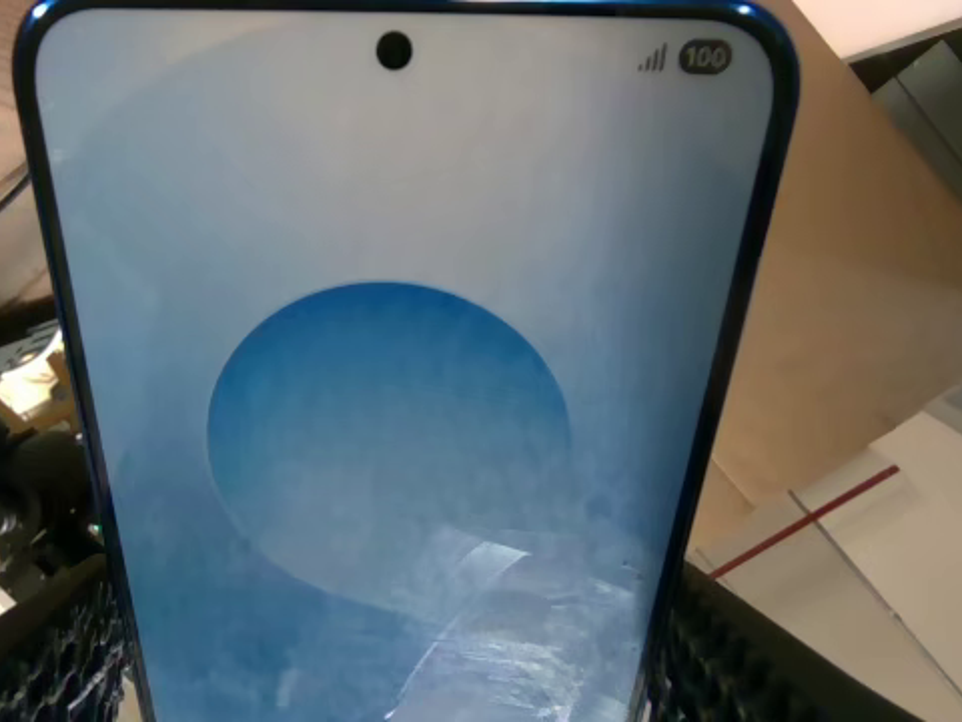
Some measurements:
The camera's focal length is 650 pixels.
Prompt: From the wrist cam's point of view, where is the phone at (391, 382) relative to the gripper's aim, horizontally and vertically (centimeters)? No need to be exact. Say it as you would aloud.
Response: zero centimetres right, then four centimetres up

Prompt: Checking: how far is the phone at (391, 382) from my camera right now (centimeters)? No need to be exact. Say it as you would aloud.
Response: seven centimetres

